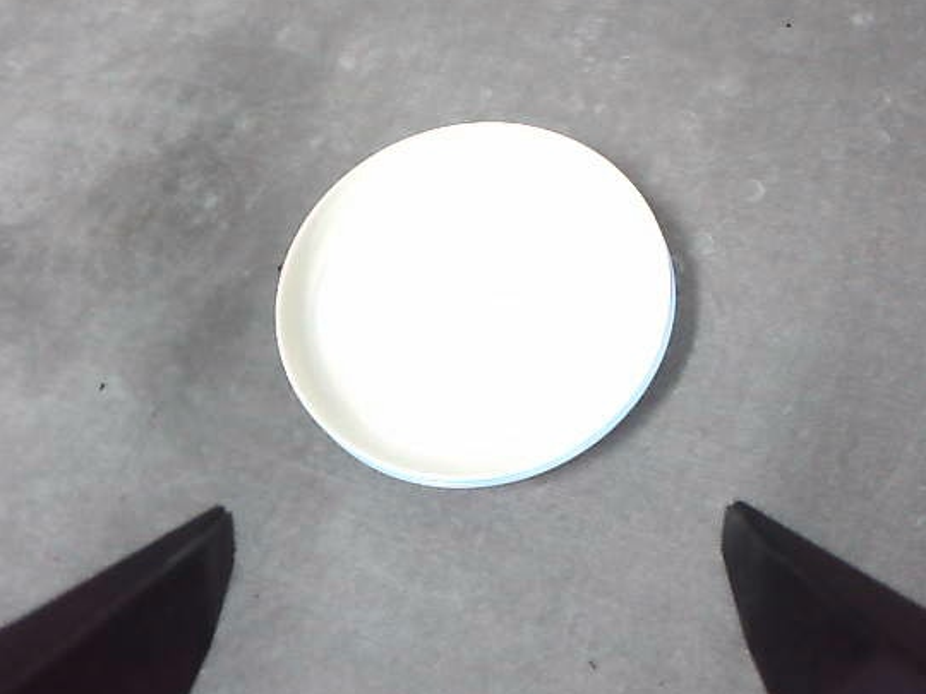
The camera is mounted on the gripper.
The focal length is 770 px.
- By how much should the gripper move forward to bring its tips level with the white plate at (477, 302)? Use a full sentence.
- Ignoring sideways offset, the white plate at (477, 302) is ahead of the fingertips along the approach axis by 29.3 cm.
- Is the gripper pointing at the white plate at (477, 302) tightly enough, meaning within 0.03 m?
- No.
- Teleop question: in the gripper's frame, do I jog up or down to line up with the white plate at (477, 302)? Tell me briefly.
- Go down.
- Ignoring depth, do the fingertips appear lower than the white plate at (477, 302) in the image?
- Yes.
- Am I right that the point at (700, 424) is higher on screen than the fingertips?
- Yes.
